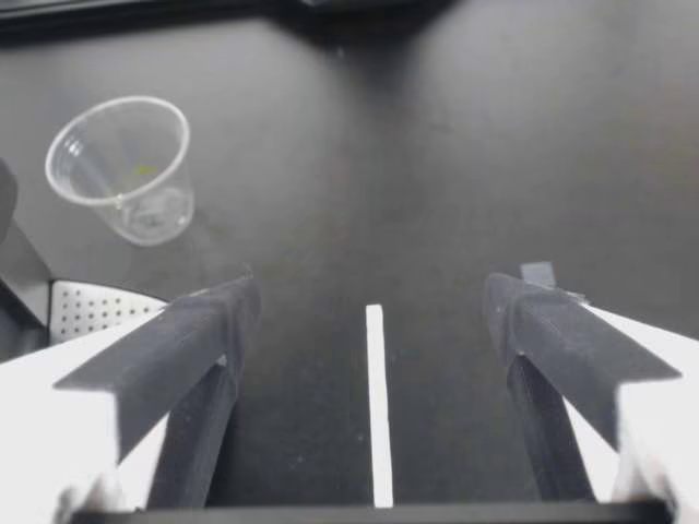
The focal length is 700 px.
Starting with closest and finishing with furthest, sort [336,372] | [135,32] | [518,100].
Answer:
[336,372] < [518,100] < [135,32]

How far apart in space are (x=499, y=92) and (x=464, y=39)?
66mm

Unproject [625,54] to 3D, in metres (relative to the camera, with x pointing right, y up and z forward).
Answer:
(0.194, 0.157, 0.533)

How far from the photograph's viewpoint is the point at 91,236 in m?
0.491

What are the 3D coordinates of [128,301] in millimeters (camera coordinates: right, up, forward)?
(-150, -27, 429)

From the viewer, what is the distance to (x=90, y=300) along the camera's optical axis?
1.424ft

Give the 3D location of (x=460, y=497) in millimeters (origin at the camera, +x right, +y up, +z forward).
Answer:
(47, -126, 367)

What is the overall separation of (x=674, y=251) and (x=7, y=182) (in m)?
0.371

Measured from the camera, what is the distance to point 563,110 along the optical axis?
50.9 cm

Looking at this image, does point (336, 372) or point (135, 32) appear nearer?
point (336, 372)

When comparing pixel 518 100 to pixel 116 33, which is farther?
pixel 116 33

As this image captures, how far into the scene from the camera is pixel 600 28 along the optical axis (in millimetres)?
550

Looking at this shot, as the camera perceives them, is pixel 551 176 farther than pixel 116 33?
No

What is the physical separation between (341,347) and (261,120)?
0.681ft

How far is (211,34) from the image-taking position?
0.599 metres

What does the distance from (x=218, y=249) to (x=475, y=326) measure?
18.0cm

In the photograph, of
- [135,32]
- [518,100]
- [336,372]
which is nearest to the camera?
[336,372]

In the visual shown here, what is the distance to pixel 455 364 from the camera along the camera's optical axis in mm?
409

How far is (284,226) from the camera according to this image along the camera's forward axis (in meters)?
0.478

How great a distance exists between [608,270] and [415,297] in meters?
0.121

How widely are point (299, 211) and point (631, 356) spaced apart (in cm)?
41.7

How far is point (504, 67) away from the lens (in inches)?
21.25

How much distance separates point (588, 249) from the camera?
44.3 cm
